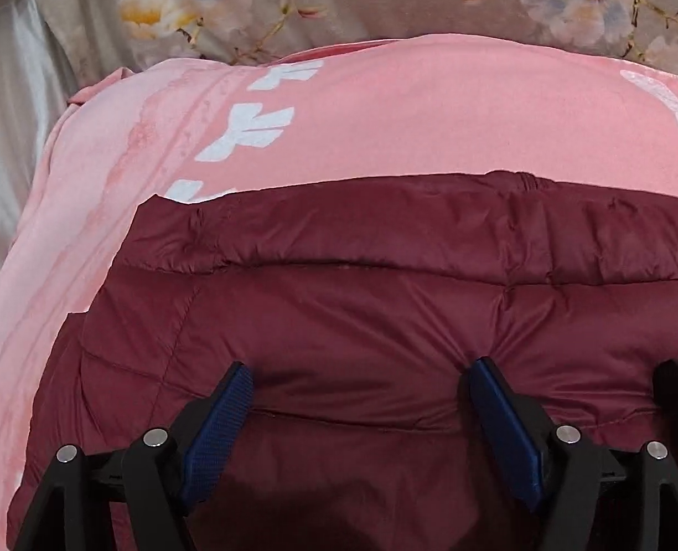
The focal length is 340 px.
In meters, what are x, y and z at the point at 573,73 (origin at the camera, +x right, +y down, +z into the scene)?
(0.296, -0.262, 0.305)

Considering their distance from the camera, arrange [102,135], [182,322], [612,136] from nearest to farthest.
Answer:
[182,322] → [612,136] → [102,135]

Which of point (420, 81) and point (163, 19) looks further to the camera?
point (163, 19)

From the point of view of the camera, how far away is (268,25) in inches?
17.34

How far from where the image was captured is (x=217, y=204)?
186mm

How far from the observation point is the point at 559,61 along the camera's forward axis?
0.331 m

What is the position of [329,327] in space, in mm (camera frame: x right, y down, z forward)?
(-3, 19, 123)

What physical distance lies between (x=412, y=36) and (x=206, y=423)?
566 millimetres

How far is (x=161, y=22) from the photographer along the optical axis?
416 mm

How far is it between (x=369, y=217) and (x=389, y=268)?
28mm

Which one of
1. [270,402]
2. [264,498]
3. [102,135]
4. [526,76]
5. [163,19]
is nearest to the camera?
[264,498]

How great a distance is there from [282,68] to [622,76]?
0.528 metres

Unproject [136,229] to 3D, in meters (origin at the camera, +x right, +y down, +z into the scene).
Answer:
(-0.125, -0.028, 0.184)

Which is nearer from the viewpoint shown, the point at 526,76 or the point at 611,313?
the point at 611,313

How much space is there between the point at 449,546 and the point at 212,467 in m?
0.072

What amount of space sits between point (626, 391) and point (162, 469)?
146 millimetres

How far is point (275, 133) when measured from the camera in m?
0.337

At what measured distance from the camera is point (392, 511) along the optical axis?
0.085m

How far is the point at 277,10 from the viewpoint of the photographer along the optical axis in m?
0.414

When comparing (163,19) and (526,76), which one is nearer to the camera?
(526,76)

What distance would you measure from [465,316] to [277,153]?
25.6 centimetres

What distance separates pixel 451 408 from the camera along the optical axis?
10.2 centimetres

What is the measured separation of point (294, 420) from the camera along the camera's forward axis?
0.111 metres
